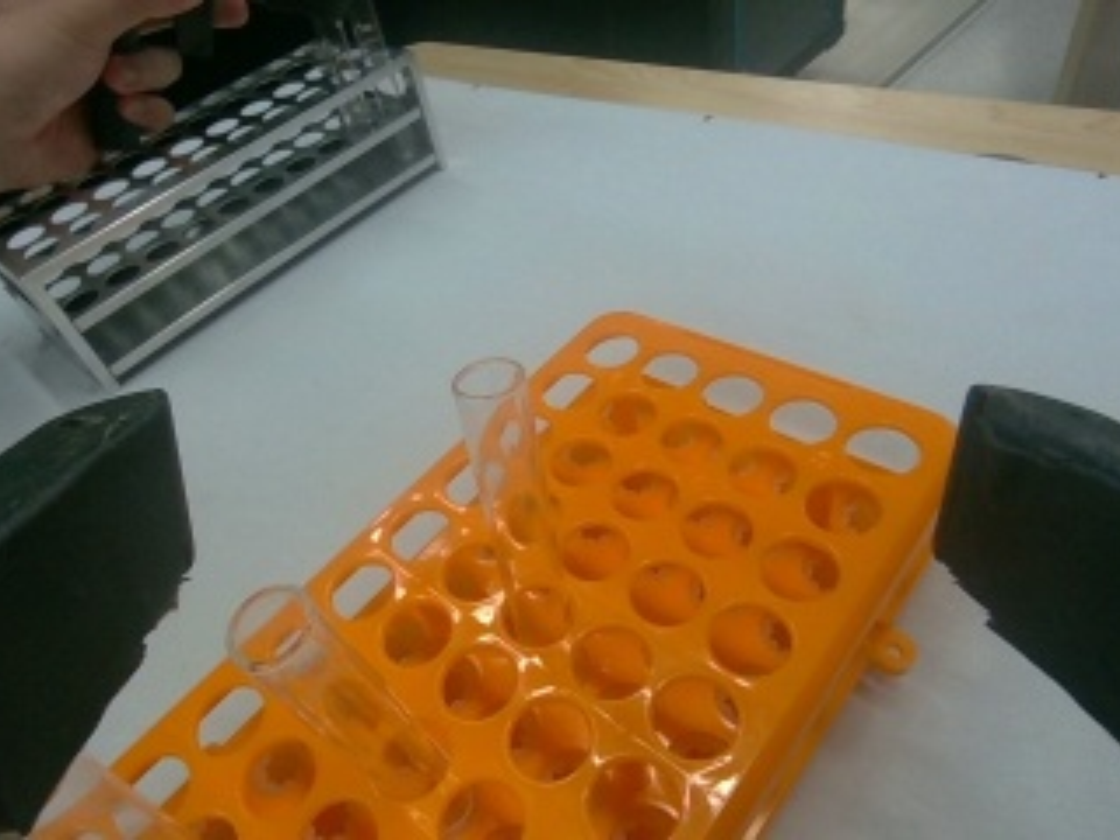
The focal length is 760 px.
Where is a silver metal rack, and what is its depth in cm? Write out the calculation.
Pixel: (127, 250)
Edges: (36, 309), (407, 58)
Size in pixels = √((407 - 36)² + (309 - 58)²) = 448 px
True size ≈ 23.9 cm
Depth = focal length · true size / size in pixels = 760 · 23.9 / 448 = 40.5 cm
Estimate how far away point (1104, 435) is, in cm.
6.9
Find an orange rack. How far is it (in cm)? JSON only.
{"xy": [747, 477], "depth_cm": 20.9}
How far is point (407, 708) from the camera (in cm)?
17.9
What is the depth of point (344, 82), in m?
0.43
